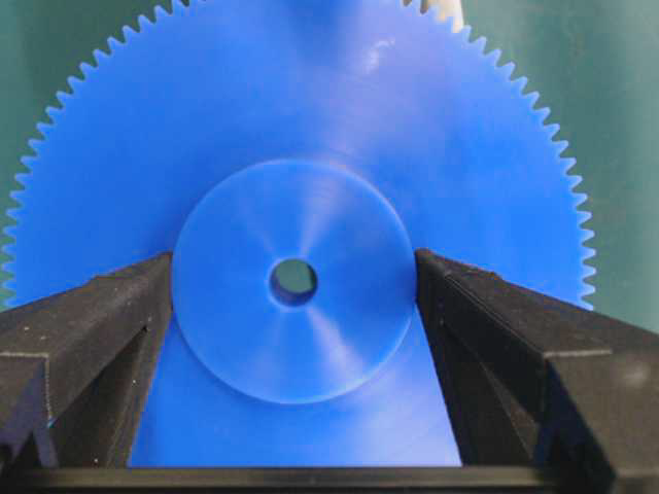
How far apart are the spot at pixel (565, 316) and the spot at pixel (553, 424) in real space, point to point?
26mm
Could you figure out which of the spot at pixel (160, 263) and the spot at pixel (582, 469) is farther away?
the spot at pixel (160, 263)
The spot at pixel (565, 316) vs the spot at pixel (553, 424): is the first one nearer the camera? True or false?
false
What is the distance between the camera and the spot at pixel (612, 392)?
88mm
